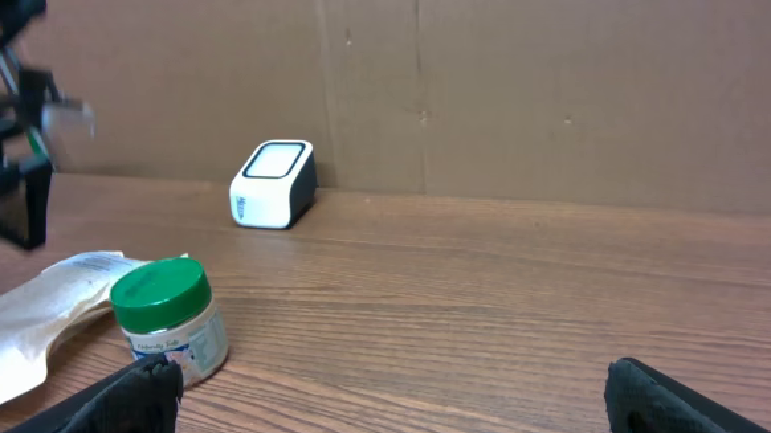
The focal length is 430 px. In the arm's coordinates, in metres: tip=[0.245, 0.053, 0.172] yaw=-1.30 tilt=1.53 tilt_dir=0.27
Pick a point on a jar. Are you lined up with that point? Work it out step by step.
Jar: pixel (164, 307)
Going straight down, the gripper lands: below the image
Error right in the image ≈ -0.173 m
Error up in the image ≈ 0.168 m
Image right, in the arm's axes = (cos(yaw), sin(yaw)) = (cos(-1.30), sin(-1.30)) = (0.267, -0.964)
Image up, in the arm's axes = (-sin(yaw), cos(yaw)) = (0.964, 0.267)
Move = error right · image right + error up · image up = -0.173 · (0.267, -0.964) + 0.168 · (0.964, 0.267) = (0.116, 0.212) m
New position = tip + move = (0.245, 0.053) + (0.116, 0.212) = (0.361, 0.265) m
Distance to move = √(0.116² + 0.212²) = 0.242 m
Lined up (within 0.02 m)? 0.242 ≥ 0.02, so no
